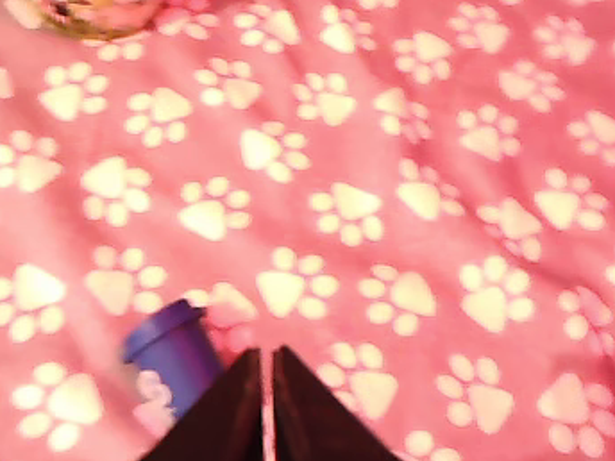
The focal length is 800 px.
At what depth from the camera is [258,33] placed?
1.320 feet

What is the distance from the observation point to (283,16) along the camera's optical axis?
0.410m

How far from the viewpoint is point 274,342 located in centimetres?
33.1

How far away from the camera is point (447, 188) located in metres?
0.382

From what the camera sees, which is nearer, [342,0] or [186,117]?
[186,117]

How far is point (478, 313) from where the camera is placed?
35.6 cm

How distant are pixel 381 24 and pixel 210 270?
0.170 metres

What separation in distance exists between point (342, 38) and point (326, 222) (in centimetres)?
10.6

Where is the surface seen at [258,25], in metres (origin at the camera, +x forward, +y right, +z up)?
(0.404, -0.025, 0.104)

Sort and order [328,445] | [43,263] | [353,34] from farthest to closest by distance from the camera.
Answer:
[353,34]
[43,263]
[328,445]

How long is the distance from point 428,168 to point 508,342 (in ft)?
0.286

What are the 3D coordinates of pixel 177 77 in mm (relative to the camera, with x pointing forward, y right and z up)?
(380, -62, 74)

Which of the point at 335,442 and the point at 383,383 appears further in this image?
the point at 383,383

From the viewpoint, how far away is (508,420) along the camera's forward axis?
338mm

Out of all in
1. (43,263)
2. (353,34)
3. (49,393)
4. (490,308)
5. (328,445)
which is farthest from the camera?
(353,34)

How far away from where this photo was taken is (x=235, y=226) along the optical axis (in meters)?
0.352

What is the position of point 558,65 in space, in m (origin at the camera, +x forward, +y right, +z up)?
(0.434, 0.131, 0.087)

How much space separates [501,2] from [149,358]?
283 millimetres

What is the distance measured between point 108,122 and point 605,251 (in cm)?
23.4

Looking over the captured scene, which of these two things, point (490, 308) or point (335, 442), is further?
point (490, 308)

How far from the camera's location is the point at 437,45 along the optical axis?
42.4 centimetres

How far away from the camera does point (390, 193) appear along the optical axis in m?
0.374

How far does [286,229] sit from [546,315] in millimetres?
117
